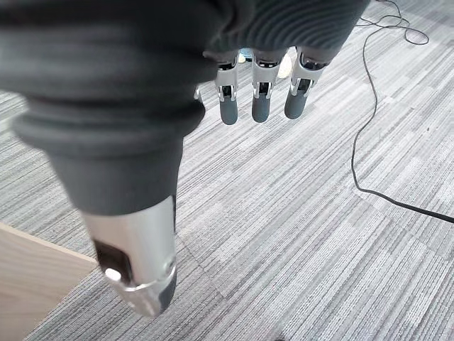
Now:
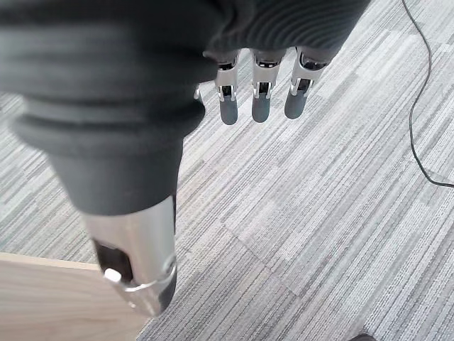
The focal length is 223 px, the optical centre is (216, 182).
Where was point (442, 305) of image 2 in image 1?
[353, 318]
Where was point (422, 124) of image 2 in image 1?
[359, 157]
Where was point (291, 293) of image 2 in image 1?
[219, 294]
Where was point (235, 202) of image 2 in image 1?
[182, 198]
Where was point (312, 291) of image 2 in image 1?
[239, 294]
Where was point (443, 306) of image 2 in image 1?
[354, 319]
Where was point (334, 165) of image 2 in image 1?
[282, 179]
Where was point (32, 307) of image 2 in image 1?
out of view
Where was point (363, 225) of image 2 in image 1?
[297, 236]
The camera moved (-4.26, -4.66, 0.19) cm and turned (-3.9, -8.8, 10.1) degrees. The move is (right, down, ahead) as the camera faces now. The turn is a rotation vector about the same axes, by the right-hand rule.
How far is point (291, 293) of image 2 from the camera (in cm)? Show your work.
Match in image 1: (219, 294)
Lens distortion: small
Corrected for the turn = (219, 294) rotated by (3.9, 8.8, -10.1) degrees = (271, 272)
Disparity in y = 272 − 293 = -21 px
Pixels from centre = 272 − 182 = 90 px
Depth = (focal length × move down − pixels from centre × move ahead) ÷ disparity = (223 × (-4.66) − 90 × 0.19) ÷ (-21) = (-1039.18 − 17.1) ÷ (-21) = -1056.28 ÷ (-21) = 50.3 cm
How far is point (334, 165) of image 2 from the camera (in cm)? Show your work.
Match in image 1: (282, 179)
Lens distortion: small
Corrected for the turn = (282, 179) rotated by (3.9, 8.8, -10.1) degrees = (319, 148)
Disparity in y = 148 − 165 = -17 px
Pixels from centre = 148 − 182 = -34 px
Depth = (focal length × move down − pixels from centre × move ahead) ÷ disparity = (223 × (-4.66) − (-34) × 0.19) ÷ (-17) = (-1039.18 − (-6.46)) ÷ (-17) = -1032.72 ÷ (-17) = 60.7 cm
